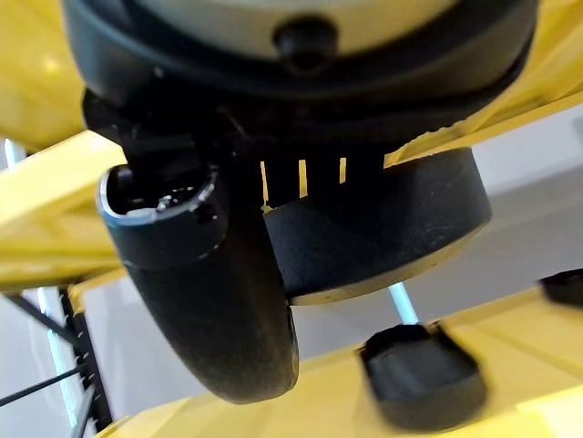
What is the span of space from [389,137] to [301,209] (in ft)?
0.122

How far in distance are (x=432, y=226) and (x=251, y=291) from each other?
0.188 ft

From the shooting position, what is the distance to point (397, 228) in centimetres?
8.5

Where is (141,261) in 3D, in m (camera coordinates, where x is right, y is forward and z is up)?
(-0.035, 0.066, -0.008)

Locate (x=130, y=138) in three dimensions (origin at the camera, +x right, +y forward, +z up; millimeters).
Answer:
(-35, 60, 19)

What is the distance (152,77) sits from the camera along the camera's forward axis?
49 mm

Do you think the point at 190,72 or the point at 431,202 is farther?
the point at 431,202

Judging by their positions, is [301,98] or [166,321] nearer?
[301,98]

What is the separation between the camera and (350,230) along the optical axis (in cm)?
8.9

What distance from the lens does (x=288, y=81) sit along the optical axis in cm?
5.0

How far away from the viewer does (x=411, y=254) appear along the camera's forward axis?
0.084 m

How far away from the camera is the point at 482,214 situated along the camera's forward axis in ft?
0.325

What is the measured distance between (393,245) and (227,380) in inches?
2.63

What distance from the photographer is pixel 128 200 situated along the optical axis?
0.214 feet

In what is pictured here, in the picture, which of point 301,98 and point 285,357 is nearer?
point 301,98

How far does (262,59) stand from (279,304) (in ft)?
0.211

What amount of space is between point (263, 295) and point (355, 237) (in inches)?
1.35

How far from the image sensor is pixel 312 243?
0.092 m

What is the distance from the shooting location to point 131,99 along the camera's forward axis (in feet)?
0.177

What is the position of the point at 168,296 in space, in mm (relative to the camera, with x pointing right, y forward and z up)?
(-31, 70, -17)
